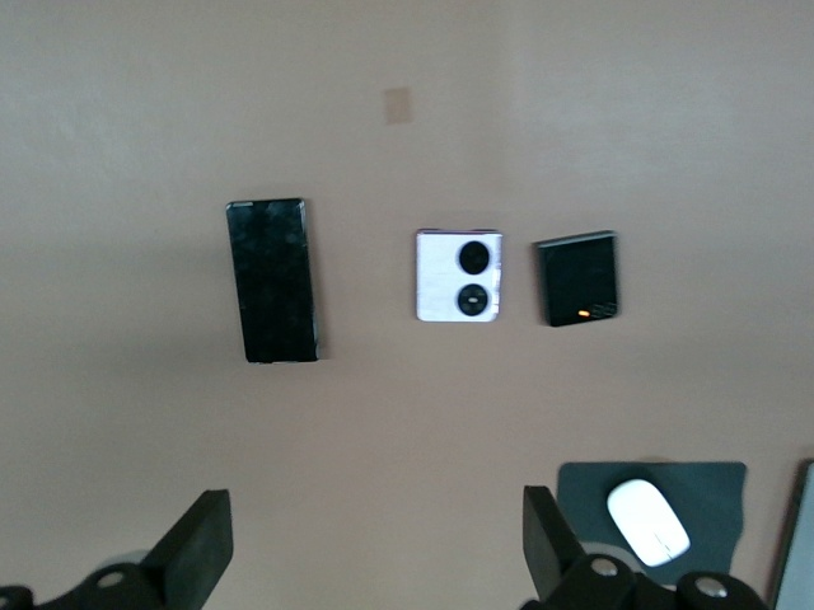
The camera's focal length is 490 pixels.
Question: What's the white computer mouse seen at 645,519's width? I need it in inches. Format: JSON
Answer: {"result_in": 2}

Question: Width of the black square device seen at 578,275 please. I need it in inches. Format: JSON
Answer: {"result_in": 3}

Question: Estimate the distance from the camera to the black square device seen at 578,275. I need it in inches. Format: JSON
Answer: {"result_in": 18}

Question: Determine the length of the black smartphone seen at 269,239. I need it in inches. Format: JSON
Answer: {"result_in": 6}

